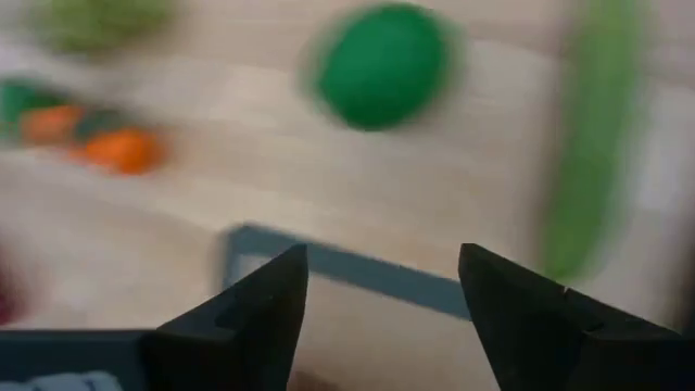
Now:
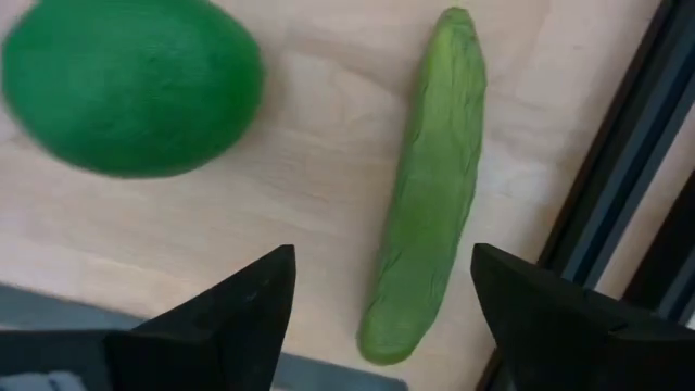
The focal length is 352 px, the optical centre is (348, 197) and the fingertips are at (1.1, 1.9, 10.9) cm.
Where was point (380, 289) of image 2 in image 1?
[550, 219]
